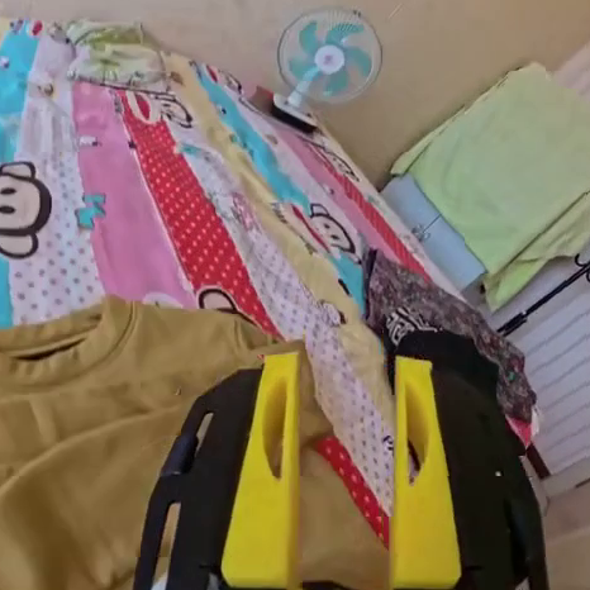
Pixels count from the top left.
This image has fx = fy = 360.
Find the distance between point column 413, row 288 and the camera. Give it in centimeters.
86.2 cm.
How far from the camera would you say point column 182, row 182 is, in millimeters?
703 mm.
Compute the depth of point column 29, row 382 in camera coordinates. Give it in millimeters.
278 mm.
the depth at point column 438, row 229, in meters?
2.082 m.
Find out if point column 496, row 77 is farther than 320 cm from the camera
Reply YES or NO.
NO.
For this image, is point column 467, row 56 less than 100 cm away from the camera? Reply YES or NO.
NO.
